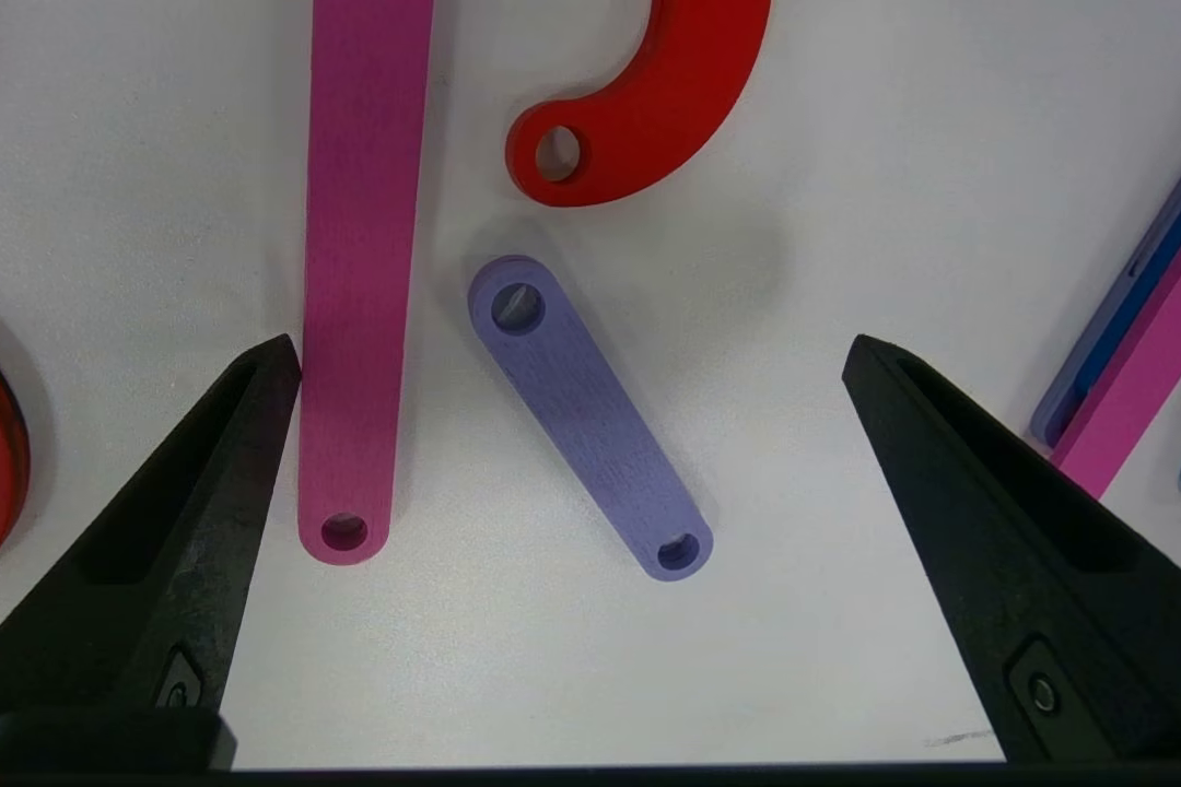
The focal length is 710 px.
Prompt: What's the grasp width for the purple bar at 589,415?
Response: The purple bar at 589,415: about 0.018 m.

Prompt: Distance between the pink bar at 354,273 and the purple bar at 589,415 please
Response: Somewhere around 0.054 m.

